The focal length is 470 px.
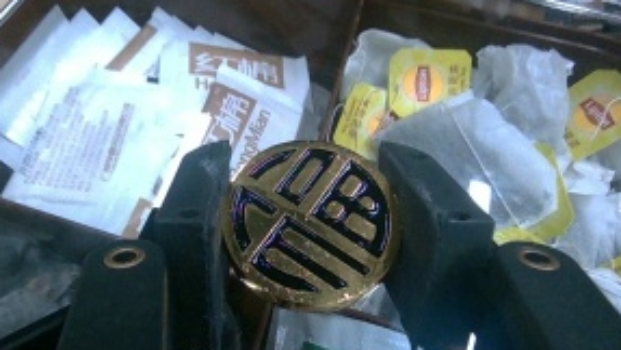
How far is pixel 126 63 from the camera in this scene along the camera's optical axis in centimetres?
19.1

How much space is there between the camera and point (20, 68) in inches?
6.71

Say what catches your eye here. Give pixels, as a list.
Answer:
- round gold knob (310, 225)

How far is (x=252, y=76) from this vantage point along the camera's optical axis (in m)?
0.198

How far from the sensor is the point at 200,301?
0.075 meters

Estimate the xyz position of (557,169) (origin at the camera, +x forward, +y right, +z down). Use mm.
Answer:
(158, 78, -2)

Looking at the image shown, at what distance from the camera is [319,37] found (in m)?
0.211

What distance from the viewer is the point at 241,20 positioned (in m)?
0.215

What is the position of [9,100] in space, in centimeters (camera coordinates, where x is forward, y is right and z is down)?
(16.5, -11.4, -2.8)

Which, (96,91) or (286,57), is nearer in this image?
(96,91)

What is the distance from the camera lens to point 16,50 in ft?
0.552

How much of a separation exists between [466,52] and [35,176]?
16.7cm

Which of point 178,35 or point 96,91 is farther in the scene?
point 178,35

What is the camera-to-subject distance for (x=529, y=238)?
0.498ft

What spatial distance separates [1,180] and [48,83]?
0.044 metres

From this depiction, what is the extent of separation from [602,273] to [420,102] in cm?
8.1

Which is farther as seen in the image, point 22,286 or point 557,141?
point 557,141

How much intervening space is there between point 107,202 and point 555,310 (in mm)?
131
